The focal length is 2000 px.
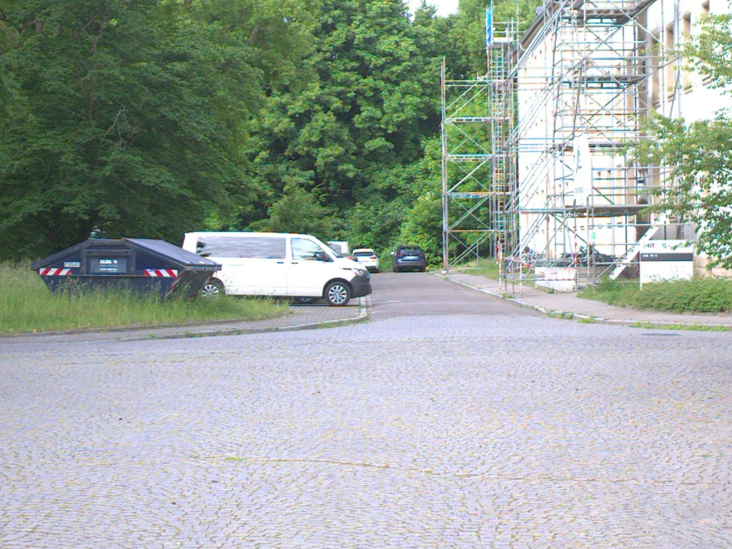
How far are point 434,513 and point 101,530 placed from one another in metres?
1.89

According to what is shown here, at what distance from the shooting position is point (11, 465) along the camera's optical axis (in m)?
13.7

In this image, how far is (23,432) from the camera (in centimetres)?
1629

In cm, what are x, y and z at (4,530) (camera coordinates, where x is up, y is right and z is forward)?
(-138, -197, 1089)

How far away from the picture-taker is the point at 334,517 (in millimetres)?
11069

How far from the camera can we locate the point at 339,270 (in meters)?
53.4

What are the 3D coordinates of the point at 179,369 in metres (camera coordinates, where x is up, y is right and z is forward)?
(-1.12, -2.24, 23.97)

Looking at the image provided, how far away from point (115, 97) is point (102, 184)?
455 cm

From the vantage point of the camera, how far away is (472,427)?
1624 centimetres

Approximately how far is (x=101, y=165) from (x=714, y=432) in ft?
179

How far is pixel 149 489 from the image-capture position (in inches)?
486

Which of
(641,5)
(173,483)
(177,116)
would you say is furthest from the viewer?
(177,116)

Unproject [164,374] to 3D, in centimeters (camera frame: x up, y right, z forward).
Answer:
(-115, -232, 2308)

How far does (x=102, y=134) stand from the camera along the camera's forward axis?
67.9m

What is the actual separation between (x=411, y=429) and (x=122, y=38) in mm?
56496

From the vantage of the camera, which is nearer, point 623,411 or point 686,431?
point 686,431

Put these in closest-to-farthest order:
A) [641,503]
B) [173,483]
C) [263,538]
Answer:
[263,538] < [641,503] < [173,483]

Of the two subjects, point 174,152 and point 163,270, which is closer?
point 163,270

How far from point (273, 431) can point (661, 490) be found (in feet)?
14.3

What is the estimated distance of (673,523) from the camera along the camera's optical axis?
35.8 feet

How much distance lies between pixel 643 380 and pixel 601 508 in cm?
1030

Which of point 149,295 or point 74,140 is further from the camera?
point 74,140

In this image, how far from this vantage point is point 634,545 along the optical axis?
10.1 m
